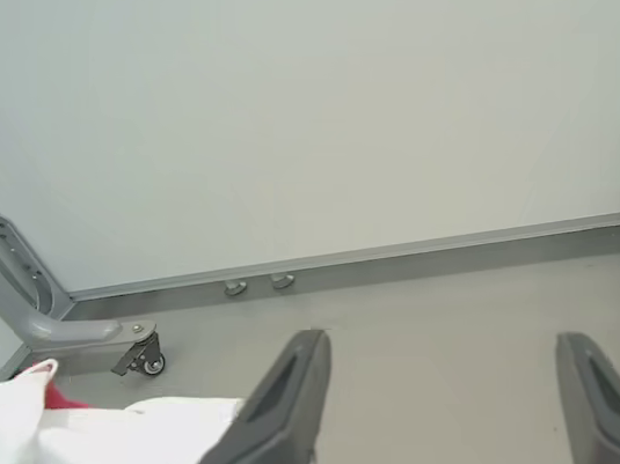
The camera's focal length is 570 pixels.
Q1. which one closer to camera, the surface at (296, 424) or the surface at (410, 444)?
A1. the surface at (296, 424)

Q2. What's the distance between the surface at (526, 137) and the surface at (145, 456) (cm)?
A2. approximately 61.2 cm

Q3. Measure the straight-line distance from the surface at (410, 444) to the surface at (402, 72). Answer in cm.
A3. approximately 43.6 cm

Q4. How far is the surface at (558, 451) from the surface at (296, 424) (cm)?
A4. approximately 54.6 cm

